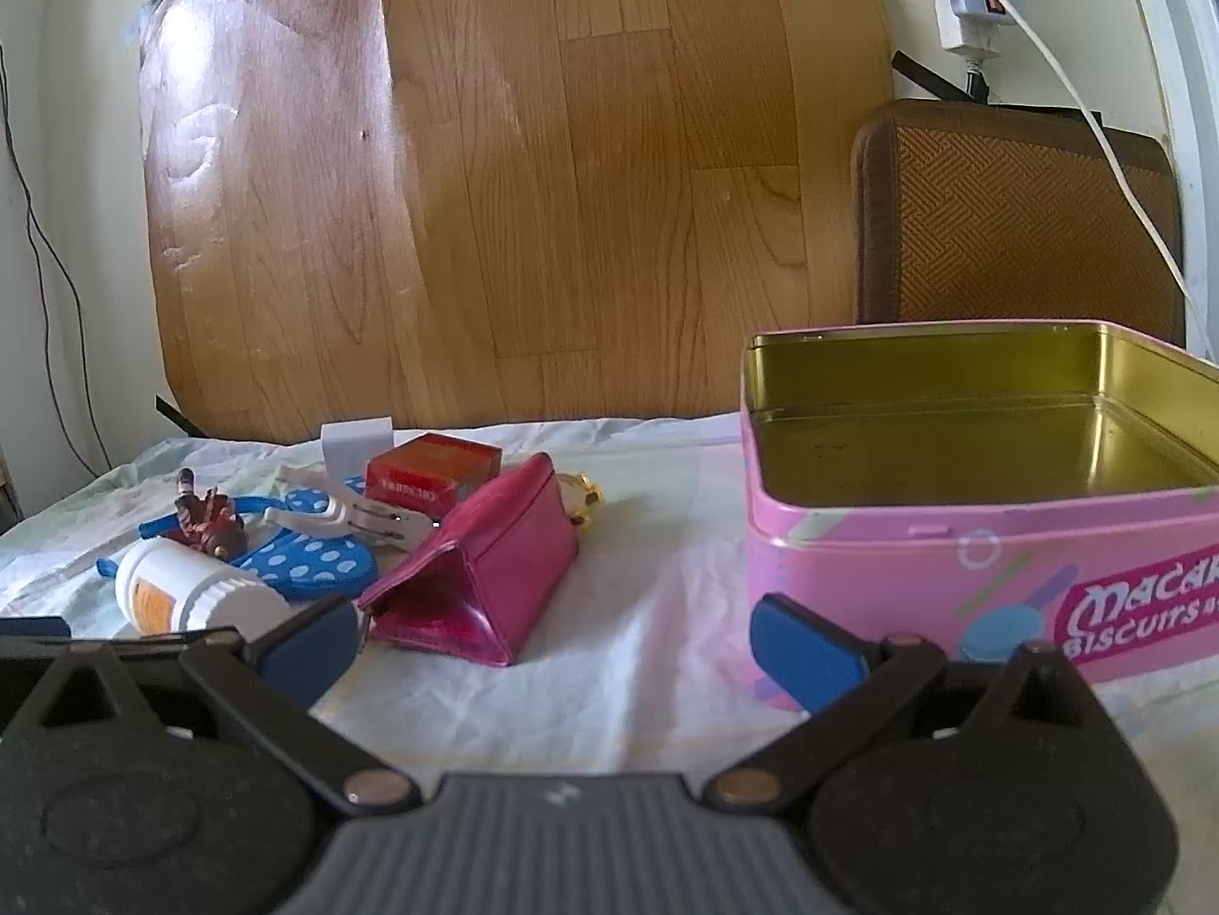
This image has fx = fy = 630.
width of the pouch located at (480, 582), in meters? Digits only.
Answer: 0.054
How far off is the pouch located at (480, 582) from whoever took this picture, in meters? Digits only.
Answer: 0.221
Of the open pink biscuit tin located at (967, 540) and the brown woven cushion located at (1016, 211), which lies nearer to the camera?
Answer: open pink biscuit tin
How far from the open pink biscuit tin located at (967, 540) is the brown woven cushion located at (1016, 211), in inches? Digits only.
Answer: 16.2
